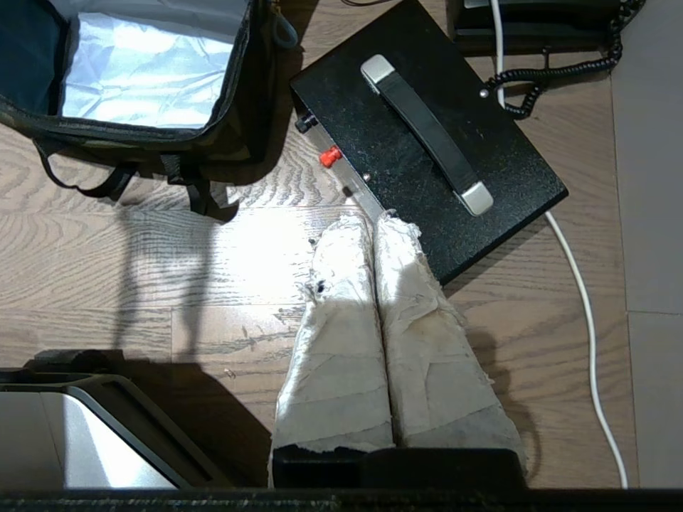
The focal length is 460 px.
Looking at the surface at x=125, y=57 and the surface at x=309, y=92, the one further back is the surface at x=125, y=57.
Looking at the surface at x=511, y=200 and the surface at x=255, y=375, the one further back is the surface at x=255, y=375.
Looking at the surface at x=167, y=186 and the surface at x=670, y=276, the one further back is the surface at x=167, y=186.
